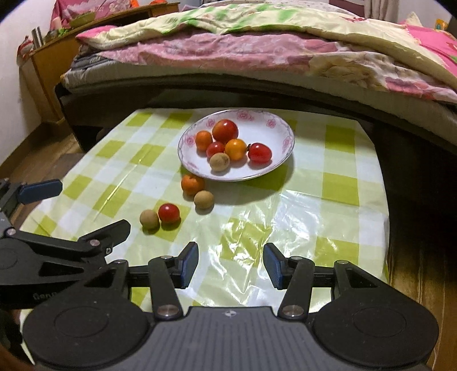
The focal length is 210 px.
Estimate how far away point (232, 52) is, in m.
0.321
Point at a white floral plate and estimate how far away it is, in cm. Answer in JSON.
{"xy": [257, 126], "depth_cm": 36.6}
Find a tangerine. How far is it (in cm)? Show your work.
Pixel: (192, 183)
Edges: (180, 184), (204, 184)
Span in the image = 204 - 180 = 24 px
Real span ≈ 3.4 cm
Distance from the camera = focal length * real span / span in the image = 210 * 3.4 / 24 = 29.8 cm
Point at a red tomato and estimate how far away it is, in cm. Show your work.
Pixel: (259, 153)
Edges: (248, 150), (271, 156)
Span in the image = sqrt((271 - 248)^2 + (156 - 150)^2) = 24 px
Real span ≈ 3.5 cm
Distance from the camera = focal length * real span / span in the image = 210 * 3.5 / 24 = 30.6 cm
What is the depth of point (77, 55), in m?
0.525
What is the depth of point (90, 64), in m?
0.489
